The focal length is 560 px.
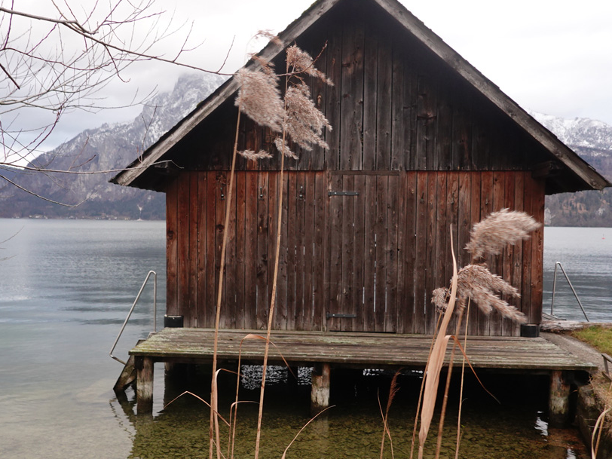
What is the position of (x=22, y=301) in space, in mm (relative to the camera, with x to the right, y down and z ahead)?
(-13622, 3441, 25985)

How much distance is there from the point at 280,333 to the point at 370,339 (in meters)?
1.39

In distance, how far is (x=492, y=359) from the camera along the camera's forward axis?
7.27 metres

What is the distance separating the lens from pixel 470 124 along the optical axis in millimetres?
8549

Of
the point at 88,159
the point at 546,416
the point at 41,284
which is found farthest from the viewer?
the point at 41,284

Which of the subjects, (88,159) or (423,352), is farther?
(423,352)

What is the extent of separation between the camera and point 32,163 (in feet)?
16.2

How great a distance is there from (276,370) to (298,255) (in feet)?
12.5

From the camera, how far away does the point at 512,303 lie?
27.7 ft

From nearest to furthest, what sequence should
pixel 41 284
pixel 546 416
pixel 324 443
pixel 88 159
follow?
pixel 88 159
pixel 324 443
pixel 546 416
pixel 41 284

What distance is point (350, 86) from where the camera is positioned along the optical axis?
858 centimetres

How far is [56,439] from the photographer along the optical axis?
24.9ft

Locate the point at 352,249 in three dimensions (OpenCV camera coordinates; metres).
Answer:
(0.72, 0.31, 8.77)

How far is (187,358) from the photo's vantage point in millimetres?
7307

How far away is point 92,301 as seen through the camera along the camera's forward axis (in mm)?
26372

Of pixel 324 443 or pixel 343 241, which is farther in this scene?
pixel 343 241

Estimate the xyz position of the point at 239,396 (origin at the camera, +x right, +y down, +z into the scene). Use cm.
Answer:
(-117, 293, 964)

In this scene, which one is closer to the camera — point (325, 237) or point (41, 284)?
point (325, 237)

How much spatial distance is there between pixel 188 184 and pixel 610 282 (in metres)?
41.0

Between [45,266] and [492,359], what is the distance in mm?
45458

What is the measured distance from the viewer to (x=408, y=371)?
11.0 metres

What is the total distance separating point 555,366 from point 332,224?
12.0ft

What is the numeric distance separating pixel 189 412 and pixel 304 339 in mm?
2096
